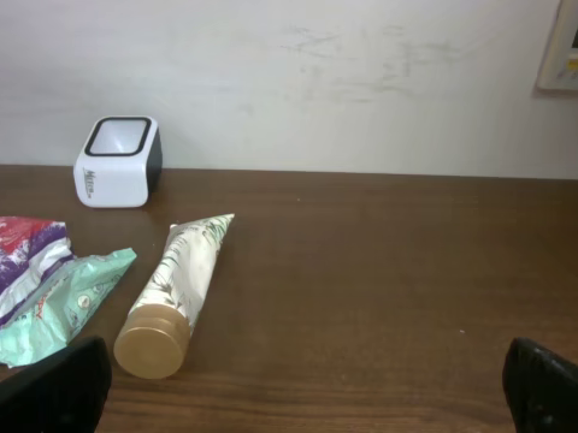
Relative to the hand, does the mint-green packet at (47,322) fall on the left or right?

Should be left.

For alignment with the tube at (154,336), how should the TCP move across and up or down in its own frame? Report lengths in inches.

The gripper should go 4.0in to the left and 4.6in down.

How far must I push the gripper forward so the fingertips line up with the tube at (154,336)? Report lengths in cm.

13.6cm from the fingertips.

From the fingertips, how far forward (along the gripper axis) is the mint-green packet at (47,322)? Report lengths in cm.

14.9cm more.

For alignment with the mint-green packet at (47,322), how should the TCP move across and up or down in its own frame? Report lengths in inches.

It's 7.3in to the left and 4.6in down.

